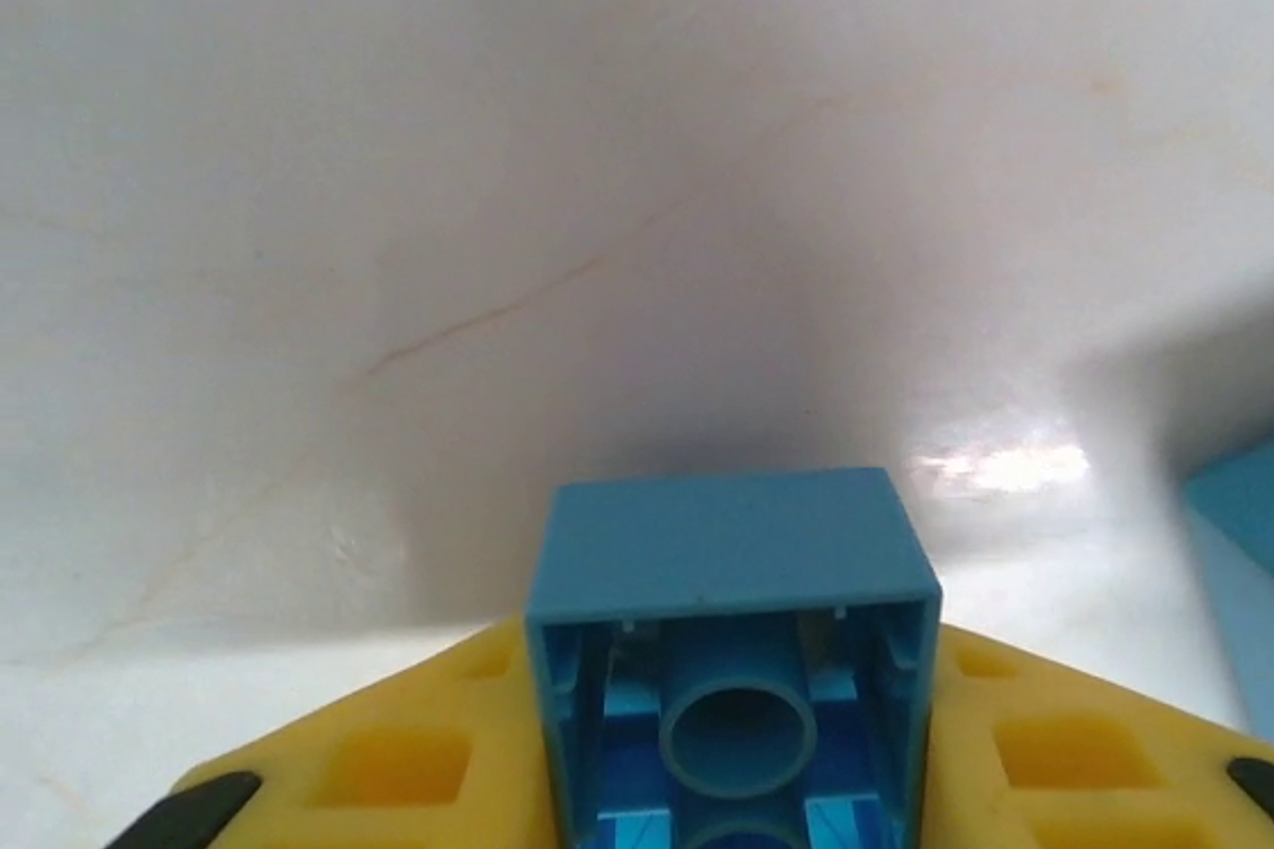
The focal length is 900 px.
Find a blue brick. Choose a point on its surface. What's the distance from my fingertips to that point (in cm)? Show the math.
Where the fingertips would meet: pixel (742, 671), depth ≈ 9.4 cm
Blue brick: pixel (734, 629), depth ≈ 7.3 cm
Ahead = object depth − fingertip depth = 7.3 − 9.4 = -2.1 cm
Right of the fingertips ≈ -0.1 cm
Down from the fingertips ≈ -1.1 cm
Straight-line distance = √(ahead² + right² + down²) = √((-2.1)² + (-0.1)² + (-1.1)²) = 2.4 cm
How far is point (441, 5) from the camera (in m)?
0.080
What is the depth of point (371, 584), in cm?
9.9
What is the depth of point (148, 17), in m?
0.077
